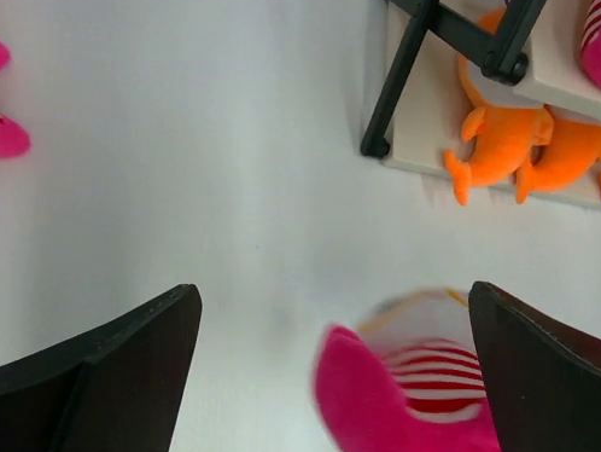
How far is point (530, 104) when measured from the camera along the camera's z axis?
0.526 m

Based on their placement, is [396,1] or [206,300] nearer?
[206,300]

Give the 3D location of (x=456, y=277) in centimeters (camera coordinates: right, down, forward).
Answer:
(19.2, 6.3, 56.7)

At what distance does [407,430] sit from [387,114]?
387 mm

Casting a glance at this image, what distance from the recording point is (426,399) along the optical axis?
199 mm

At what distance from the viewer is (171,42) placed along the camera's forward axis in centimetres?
48.9

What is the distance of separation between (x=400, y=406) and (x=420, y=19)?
0.392 meters

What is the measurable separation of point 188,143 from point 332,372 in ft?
1.114

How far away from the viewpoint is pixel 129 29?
1.564 feet

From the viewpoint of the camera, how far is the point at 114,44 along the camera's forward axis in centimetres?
46.9

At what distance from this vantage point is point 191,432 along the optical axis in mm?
436

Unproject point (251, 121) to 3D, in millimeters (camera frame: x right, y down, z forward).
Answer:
(-51, -110, 506)

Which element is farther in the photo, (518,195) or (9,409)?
(518,195)

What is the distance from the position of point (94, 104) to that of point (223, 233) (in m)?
0.170

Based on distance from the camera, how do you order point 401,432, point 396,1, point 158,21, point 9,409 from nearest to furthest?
point 9,409
point 401,432
point 158,21
point 396,1

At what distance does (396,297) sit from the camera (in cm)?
53.3

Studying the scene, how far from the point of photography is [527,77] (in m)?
0.346

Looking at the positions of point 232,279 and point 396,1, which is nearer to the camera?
point 232,279

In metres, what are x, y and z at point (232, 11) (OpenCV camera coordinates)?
(-0.073, -0.232, 0.518)

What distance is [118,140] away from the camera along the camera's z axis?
456mm

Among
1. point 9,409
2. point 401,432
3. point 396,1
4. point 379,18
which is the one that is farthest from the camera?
point 379,18

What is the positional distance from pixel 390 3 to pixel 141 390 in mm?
588

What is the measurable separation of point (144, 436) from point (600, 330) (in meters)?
0.713
